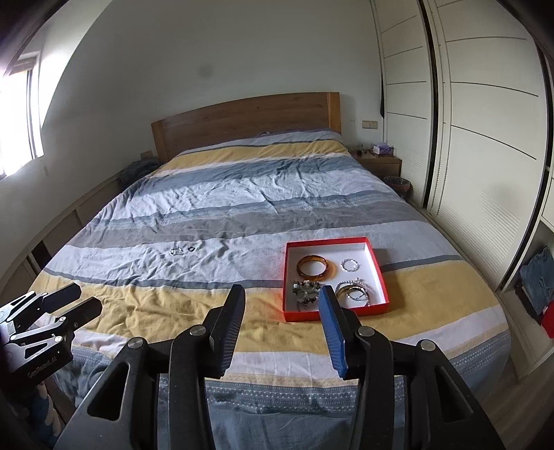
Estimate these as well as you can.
Of the spot at pixel 244,168 and the spot at pixel 289,82, the shallower in depth is the spot at pixel 244,168.
Comparing how far the spot at pixel 302,156 and the spot at pixel 267,170 are from the camera, the farther is the spot at pixel 302,156.
Of the pair the spot at pixel 291,365 and the spot at pixel 336,192, the one farther out is the spot at pixel 336,192.
The distance from the camera to the spot at pixel 238,410 is twenty-four centimetres.
The estimated distance from the spot at pixel 238,410 to the spot at pixel 302,156 is one hundred forty-seven centimetres.
